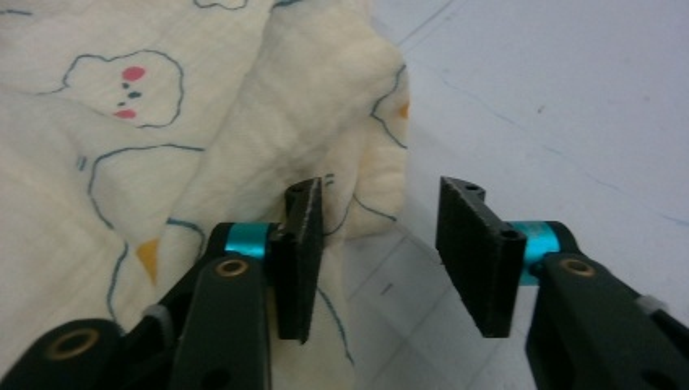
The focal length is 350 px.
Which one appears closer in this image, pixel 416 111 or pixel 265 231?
pixel 265 231

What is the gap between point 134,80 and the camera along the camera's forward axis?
142mm

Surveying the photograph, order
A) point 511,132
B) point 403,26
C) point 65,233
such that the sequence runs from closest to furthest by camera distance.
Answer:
point 65,233
point 511,132
point 403,26

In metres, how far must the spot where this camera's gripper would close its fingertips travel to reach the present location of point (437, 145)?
0.037

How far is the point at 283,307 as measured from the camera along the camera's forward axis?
70mm

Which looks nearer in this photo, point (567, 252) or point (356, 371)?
point (567, 252)

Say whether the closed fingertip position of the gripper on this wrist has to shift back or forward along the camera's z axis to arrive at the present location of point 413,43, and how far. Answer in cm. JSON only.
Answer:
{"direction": "forward", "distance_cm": 3.4}

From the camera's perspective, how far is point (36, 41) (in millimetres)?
152

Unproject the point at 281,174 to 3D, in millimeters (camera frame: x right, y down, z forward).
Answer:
(-16, -5, 93)

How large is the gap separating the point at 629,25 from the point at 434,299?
0.145m

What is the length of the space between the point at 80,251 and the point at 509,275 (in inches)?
4.03

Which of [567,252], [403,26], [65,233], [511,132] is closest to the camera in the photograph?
[567,252]

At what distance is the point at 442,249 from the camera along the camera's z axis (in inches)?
4.26

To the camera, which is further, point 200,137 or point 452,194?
point 200,137

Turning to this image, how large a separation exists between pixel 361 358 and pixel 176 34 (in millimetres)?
148

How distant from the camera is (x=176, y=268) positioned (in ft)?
0.278

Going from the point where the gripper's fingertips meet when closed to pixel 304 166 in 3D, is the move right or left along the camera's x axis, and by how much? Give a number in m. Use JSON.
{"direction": "left", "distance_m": 0.019}

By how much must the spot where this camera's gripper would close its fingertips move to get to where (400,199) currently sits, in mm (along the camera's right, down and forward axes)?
(10, -5, 3)

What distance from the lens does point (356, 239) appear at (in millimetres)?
110

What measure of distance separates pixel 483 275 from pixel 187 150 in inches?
4.16

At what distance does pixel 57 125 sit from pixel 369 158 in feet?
0.363

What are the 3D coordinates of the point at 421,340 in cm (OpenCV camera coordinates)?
(2.2, 4.1, 9.9)

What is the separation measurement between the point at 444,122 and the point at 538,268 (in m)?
0.071

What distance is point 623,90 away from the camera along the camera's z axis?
134 millimetres

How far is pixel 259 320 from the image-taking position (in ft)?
0.171

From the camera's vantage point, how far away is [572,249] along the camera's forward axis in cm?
7.2

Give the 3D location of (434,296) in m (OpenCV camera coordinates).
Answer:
(0.027, 0.030, 0.104)
